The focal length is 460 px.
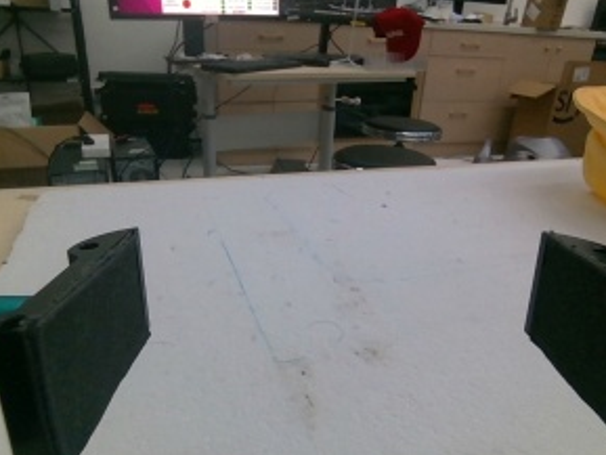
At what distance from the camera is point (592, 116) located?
378 millimetres

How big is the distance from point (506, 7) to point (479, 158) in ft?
4.06

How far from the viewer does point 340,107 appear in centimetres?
269.2

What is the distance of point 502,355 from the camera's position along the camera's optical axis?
0.700 ft

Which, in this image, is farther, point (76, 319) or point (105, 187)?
point (105, 187)

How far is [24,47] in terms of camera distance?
266.6cm

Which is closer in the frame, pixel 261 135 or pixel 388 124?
pixel 388 124

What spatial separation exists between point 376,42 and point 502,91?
4.551ft

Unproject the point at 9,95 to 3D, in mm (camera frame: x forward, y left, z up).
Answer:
(2210, 1457, 656)

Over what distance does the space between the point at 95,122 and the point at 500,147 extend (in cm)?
261.0

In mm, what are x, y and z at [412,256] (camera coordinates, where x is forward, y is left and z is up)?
(303, -72, -19)

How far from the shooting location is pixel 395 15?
1665 millimetres

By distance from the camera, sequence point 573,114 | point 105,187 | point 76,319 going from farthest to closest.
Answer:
1. point 573,114
2. point 105,187
3. point 76,319

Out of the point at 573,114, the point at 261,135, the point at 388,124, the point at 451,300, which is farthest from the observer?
the point at 573,114

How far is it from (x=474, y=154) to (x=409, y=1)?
1.09m

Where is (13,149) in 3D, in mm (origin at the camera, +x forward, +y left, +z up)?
(2138, 1389, 372)

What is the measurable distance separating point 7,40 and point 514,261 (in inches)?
126.03

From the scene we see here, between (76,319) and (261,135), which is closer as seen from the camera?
(76,319)

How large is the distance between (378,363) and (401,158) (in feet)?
4.18

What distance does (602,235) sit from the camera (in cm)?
35.3

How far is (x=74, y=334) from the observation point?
0.07 metres

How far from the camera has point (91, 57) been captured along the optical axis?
274.5 centimetres

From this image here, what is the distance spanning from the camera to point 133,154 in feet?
5.27
